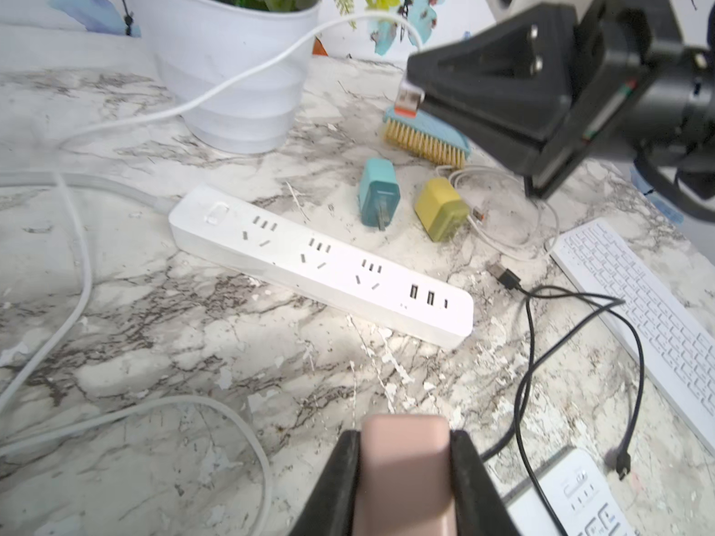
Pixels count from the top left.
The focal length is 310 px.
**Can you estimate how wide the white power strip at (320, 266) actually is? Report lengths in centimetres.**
About 4.6 cm.

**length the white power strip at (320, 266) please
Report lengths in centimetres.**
About 22.5 cm.

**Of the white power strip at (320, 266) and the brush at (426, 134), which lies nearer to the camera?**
The white power strip.

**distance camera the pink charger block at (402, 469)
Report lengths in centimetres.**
About 7.4 cm.

